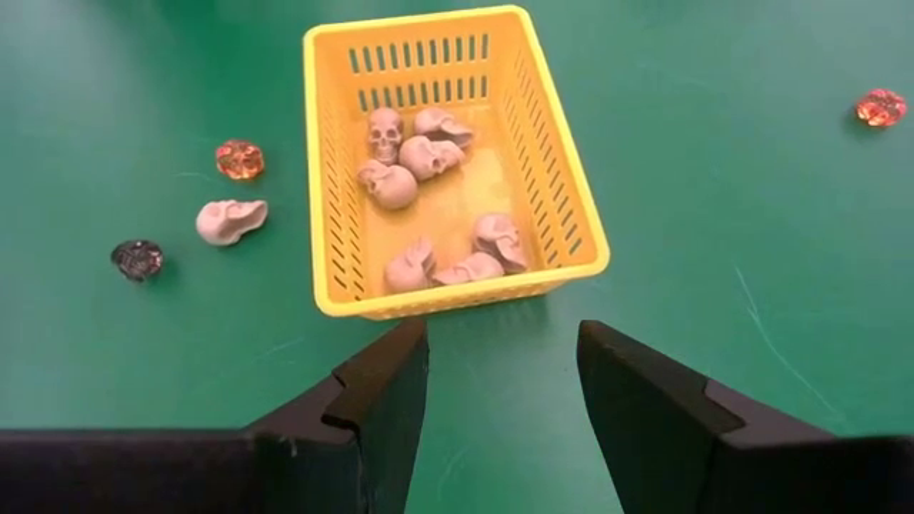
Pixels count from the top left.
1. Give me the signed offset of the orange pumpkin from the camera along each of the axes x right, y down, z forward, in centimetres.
-12.0, -5.6, 25.1
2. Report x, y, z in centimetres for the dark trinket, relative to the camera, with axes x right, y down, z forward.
-15.9, -0.2, 22.6
